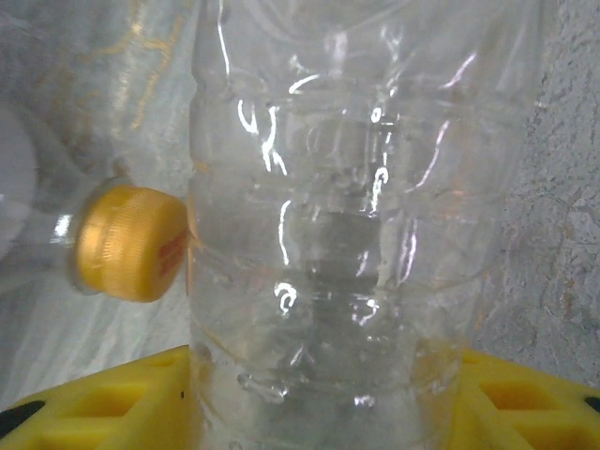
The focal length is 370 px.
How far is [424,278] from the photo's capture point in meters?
0.122

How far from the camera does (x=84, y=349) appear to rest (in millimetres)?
131

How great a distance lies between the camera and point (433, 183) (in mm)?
120

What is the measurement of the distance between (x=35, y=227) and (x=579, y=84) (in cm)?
17.4

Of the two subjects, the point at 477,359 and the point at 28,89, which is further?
the point at 28,89

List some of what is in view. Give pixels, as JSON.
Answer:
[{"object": "clear bottle", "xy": [356, 234]}]

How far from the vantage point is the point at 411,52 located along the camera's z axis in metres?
0.121

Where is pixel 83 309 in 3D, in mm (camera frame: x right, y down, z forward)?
(-79, 30, 131)

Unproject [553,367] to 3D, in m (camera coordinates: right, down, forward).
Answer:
(0.089, 0.050, 0.130)

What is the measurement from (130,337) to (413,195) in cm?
11.0

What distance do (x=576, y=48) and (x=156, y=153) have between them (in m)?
0.152

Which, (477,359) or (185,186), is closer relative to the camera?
(477,359)

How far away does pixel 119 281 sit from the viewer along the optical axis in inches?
3.47

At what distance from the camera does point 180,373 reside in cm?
7.4

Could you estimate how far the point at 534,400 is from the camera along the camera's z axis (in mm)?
67

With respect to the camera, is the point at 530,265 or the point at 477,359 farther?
the point at 530,265

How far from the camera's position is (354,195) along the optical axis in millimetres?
120

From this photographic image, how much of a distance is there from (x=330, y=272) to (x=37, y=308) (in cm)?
10.6
